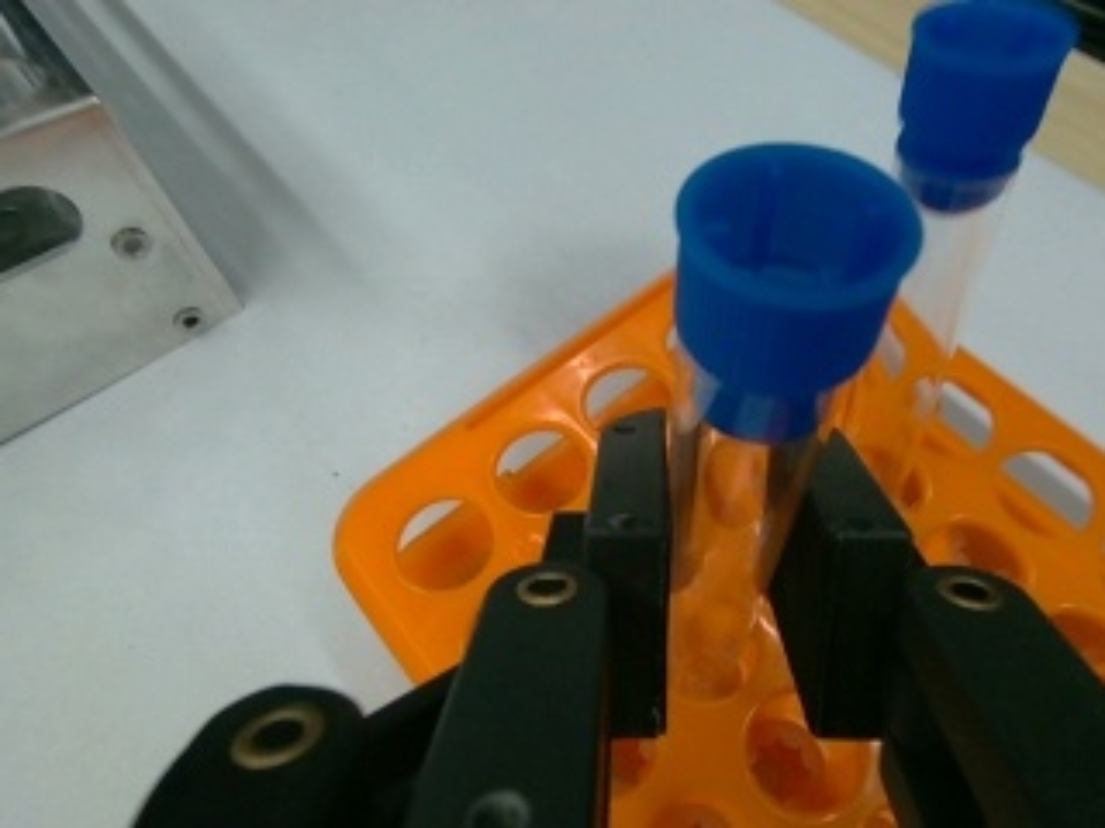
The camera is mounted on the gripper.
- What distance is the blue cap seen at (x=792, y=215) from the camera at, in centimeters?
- around 5.7 centimeters
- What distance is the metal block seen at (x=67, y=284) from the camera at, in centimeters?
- around 18.8 centimeters
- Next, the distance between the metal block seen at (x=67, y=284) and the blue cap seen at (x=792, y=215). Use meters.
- around 0.204 meters
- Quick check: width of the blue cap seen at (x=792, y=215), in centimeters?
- around 1.3 centimeters
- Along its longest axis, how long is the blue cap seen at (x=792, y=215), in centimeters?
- around 2.1 centimeters
